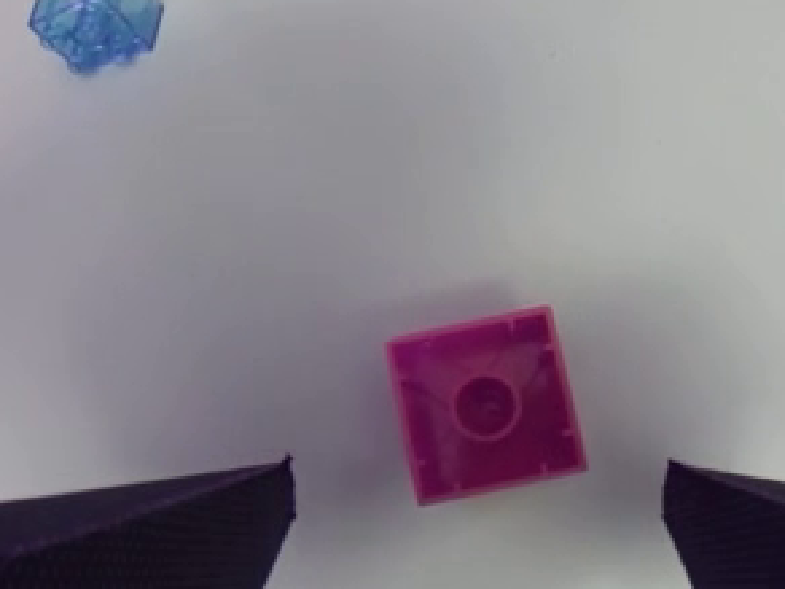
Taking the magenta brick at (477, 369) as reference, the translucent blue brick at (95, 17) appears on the left side in the photo.
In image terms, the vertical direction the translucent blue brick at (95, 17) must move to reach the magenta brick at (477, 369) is down.
